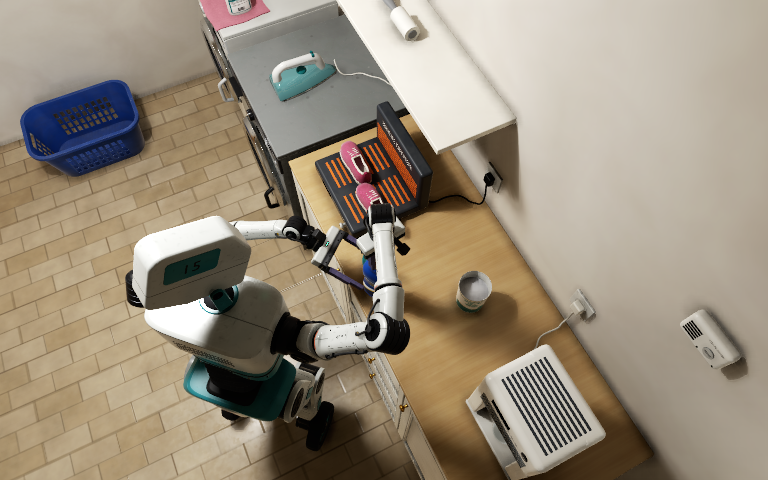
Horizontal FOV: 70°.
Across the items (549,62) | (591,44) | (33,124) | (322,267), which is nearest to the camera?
(591,44)

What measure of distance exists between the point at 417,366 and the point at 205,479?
127.2cm

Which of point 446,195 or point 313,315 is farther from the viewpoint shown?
point 313,315

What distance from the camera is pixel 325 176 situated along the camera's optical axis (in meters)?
1.994

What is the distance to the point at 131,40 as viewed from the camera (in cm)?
300.8

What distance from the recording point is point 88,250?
288.3 centimetres

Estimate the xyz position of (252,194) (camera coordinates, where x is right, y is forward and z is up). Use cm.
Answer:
(-72.7, 304.3, 25.2)

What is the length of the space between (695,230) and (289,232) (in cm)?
105.5

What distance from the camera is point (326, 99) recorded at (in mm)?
2258

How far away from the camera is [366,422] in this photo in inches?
98.50

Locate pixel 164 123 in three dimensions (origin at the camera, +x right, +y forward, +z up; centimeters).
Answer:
(-130.0, 326.1, 69.0)

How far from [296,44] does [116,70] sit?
4.425 feet

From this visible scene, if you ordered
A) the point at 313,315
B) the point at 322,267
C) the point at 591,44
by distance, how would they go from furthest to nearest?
the point at 313,315 → the point at 322,267 → the point at 591,44

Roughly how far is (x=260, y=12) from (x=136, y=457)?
205.5cm

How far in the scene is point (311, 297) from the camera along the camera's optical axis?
2.772 meters

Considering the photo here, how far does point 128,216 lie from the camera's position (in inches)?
117.17

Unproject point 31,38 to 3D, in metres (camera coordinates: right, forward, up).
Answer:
(-1.761, 2.751, 1.007)

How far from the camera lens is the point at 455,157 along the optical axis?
2.096 metres

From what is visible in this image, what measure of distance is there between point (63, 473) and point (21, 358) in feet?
1.985

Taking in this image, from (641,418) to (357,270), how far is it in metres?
0.982

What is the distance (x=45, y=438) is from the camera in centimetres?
246.3

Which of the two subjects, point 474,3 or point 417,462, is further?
point 417,462

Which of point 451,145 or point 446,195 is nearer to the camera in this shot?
point 451,145
